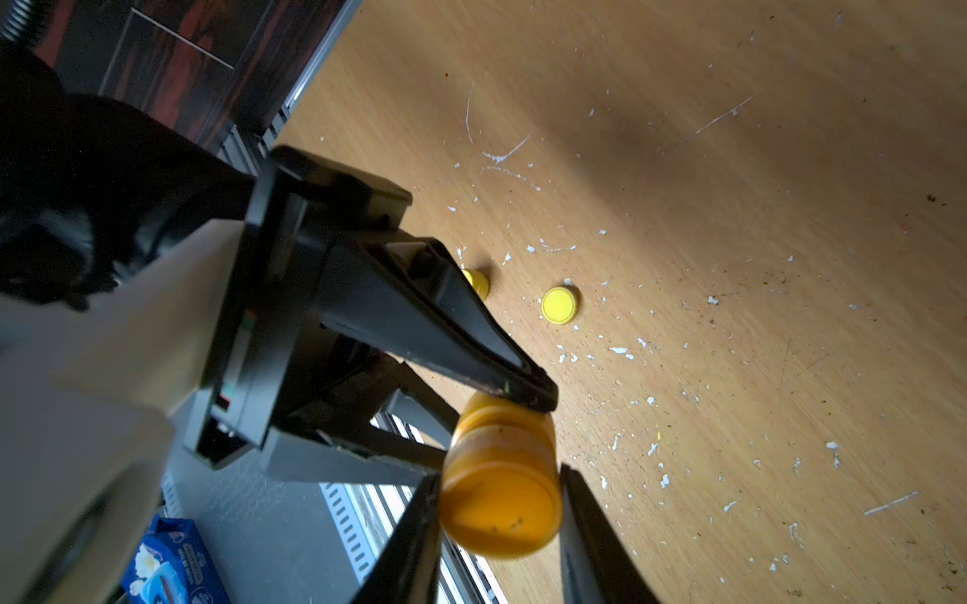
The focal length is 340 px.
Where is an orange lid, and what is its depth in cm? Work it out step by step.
Pixel: (500, 509)
Edges: (443, 464), (562, 496)
Span in pixels = sqrt((562 - 443)^2 + (496 - 464)^2) = 123 px
True span: about 3.0 cm
Depth = focal length * true span / span in pixels = 340 * 3.0 / 123 = 8.3 cm
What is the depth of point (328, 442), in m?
0.10
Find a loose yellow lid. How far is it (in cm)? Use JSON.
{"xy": [560, 305], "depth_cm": 31.2}
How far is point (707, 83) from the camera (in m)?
0.28
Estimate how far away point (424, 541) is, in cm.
7.6
